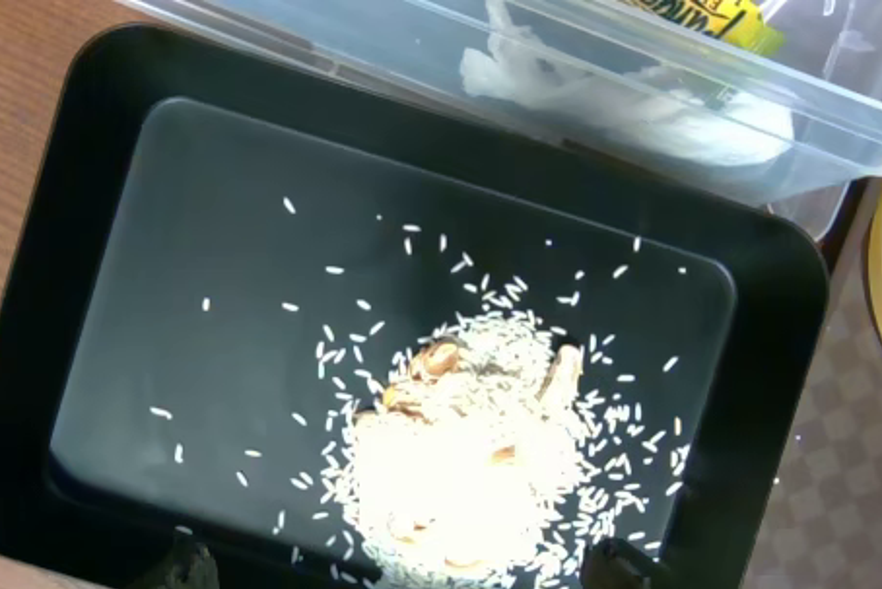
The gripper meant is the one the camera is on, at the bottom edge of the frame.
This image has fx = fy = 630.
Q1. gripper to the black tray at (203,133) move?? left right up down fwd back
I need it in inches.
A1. 3.0 inches to the left, 1.6 inches up and 7.4 inches forward.

